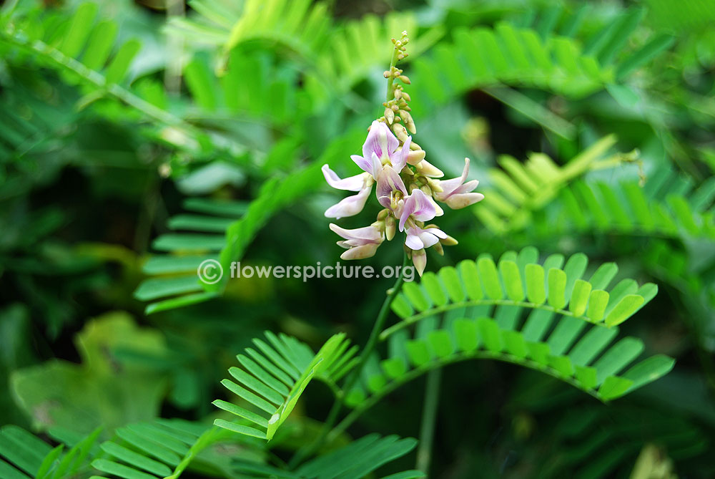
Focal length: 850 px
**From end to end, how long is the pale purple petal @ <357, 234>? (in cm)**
1.4

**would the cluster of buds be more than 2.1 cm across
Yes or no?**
Yes

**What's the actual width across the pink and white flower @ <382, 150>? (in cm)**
1.4

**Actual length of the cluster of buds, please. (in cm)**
6.5

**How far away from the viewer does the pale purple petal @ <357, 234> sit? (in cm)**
23.0

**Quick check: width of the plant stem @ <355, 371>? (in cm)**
0.2

